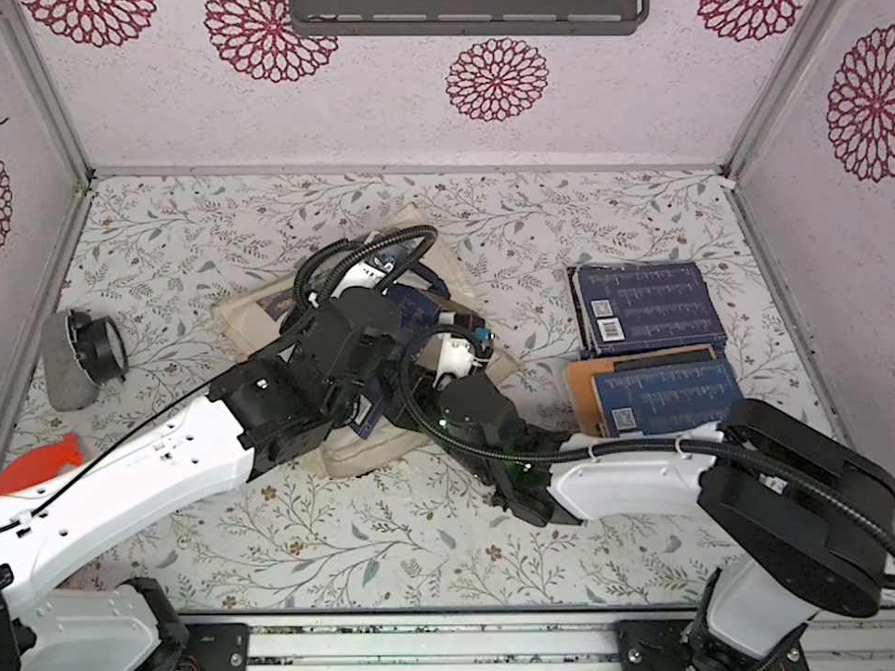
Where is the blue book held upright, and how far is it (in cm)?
(616, 308), 99.2 cm
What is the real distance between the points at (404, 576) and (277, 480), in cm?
19.7
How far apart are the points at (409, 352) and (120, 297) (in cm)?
56.5
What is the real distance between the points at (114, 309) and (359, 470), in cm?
45.9
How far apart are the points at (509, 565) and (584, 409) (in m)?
0.214
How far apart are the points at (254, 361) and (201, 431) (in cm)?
8.9
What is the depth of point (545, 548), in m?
0.835
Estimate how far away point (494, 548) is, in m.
0.835
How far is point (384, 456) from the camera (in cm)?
89.1
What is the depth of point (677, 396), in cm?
88.8
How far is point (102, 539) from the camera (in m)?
0.462
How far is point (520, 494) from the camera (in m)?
0.663
